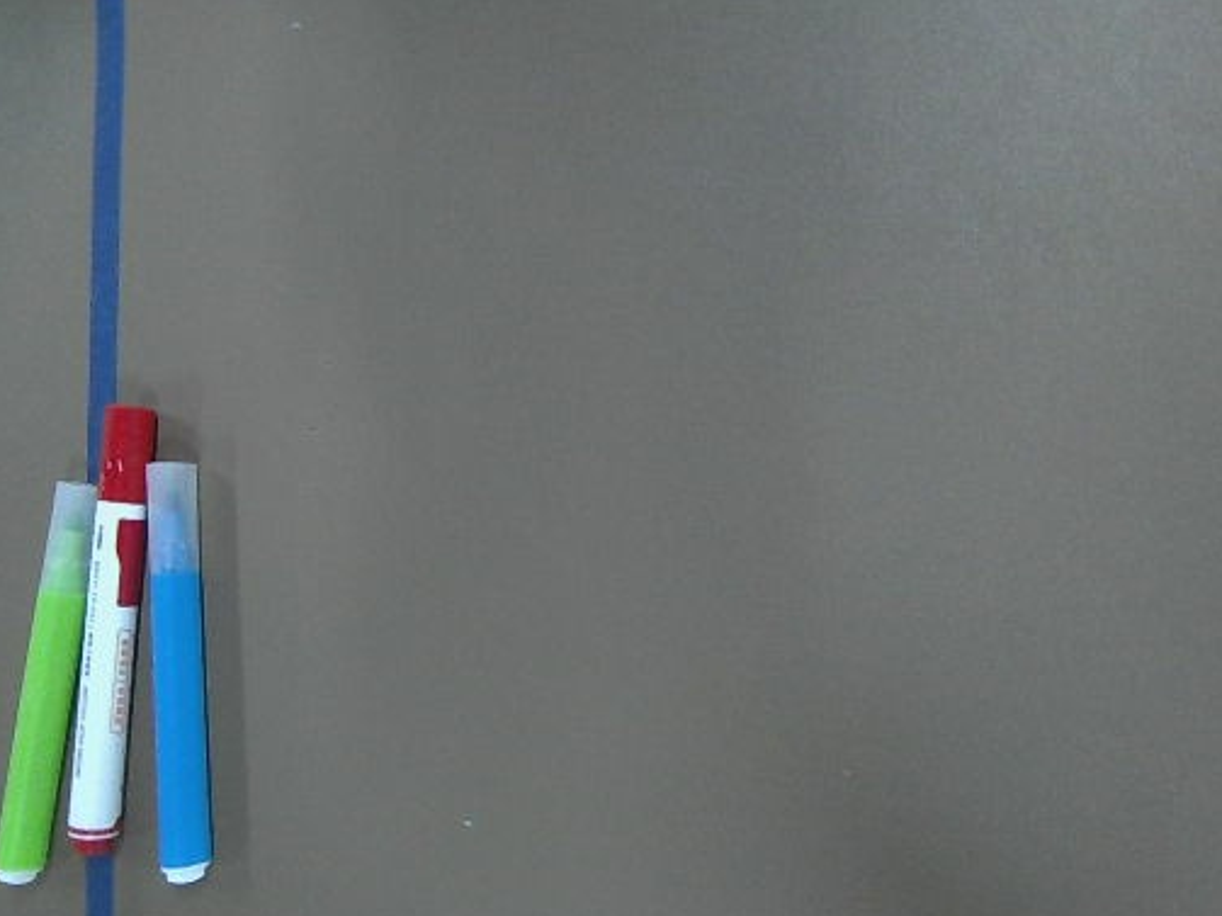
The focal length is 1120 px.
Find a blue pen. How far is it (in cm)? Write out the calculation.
Pixel: (168, 479)
Edges: (172, 462), (186, 882)
Apparent span = √((186 − 172)² + (882 − 462)²) = 420 px
True span ≈ 13.3 cm
Depth = focal length × true span ÷ apparent span = 1120 × 13.3 ÷ 420 = 35.5 cm
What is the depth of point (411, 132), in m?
0.349
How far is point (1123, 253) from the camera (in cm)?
31.0
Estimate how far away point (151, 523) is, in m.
0.356
